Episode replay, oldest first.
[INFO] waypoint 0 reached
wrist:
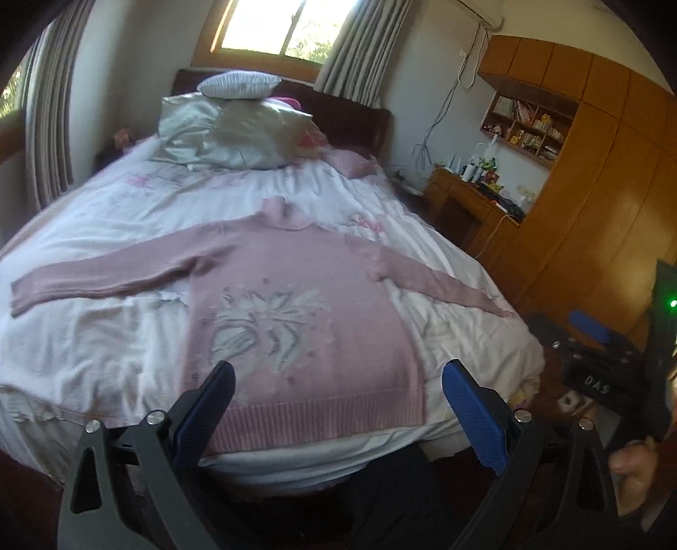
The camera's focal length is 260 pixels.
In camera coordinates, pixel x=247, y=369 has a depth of 37.7 cm.
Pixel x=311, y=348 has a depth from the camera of 44.5 cm.
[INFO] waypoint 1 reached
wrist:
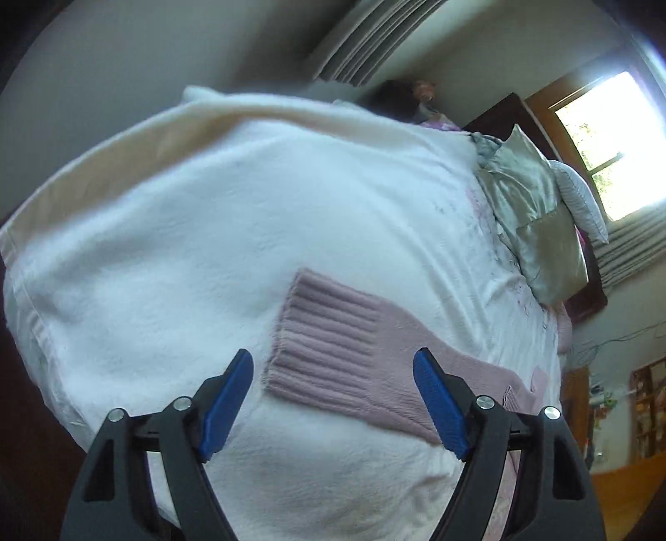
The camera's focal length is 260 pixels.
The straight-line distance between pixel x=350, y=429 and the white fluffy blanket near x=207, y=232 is 16.9 cm.
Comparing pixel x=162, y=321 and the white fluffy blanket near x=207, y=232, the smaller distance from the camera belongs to pixel x=162, y=321.
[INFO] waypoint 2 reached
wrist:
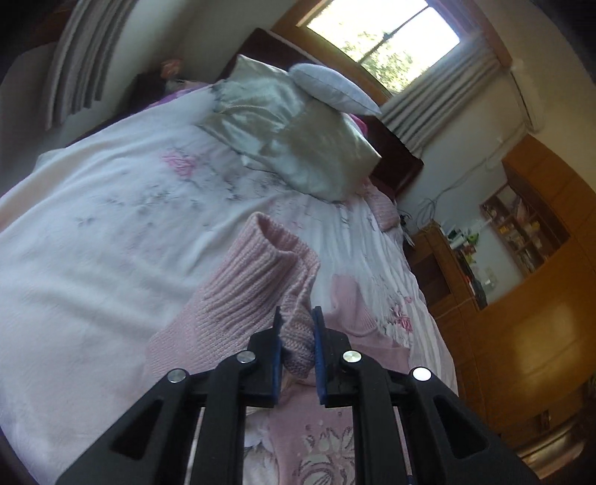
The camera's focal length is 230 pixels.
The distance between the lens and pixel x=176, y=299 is 31.5 cm.
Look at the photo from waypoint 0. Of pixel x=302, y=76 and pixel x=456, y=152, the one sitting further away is pixel x=456, y=152.
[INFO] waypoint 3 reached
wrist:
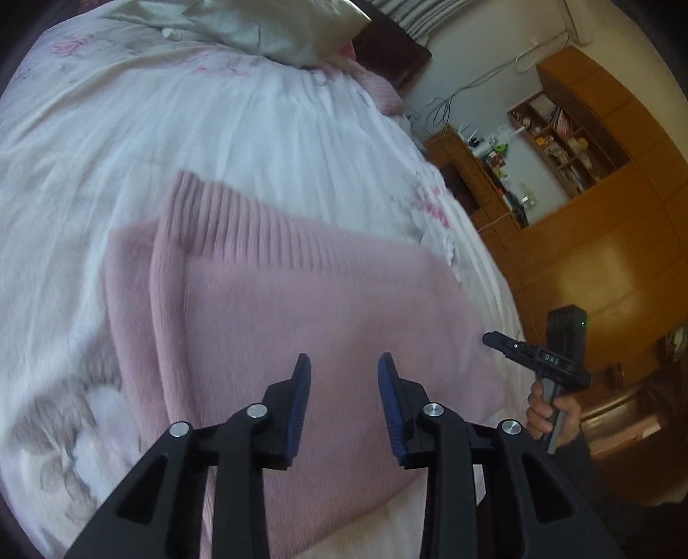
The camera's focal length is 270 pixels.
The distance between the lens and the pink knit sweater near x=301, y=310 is 20.3 cm.
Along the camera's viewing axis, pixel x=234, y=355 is 15.3 cm out.
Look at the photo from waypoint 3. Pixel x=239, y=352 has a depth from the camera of 15.6 cm.
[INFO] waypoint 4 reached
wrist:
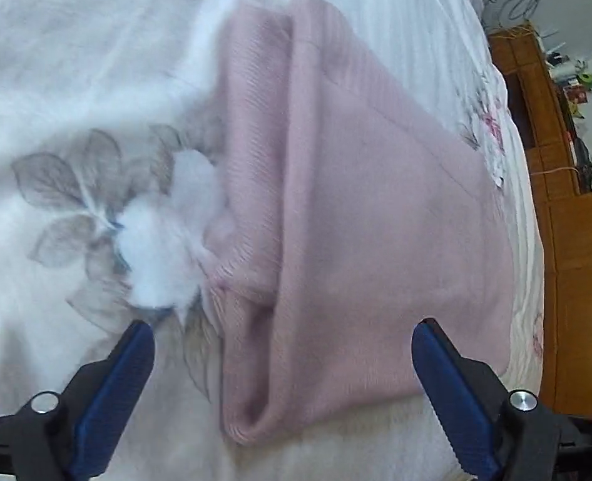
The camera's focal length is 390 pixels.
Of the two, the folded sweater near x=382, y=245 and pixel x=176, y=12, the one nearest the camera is pixel x=176, y=12.
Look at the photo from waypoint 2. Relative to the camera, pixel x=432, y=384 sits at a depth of 5.7 cm.
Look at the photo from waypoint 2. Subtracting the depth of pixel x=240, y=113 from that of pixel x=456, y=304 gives 103.8 cm.
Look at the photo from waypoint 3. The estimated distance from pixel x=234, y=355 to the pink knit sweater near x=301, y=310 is 6.6 cm.
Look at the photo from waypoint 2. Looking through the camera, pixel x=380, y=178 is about 185.5 cm away.
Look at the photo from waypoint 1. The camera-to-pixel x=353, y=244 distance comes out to 20.9 cm.
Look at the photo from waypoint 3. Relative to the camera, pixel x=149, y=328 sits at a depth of 11.9 cm.
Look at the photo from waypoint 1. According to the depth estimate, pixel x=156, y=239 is 14.3 cm from the camera.
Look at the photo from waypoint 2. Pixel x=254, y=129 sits 73.0 cm from the camera.
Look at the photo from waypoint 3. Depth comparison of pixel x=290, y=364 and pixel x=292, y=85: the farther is pixel x=292, y=85.
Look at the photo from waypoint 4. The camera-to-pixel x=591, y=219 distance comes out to 154.7 cm.
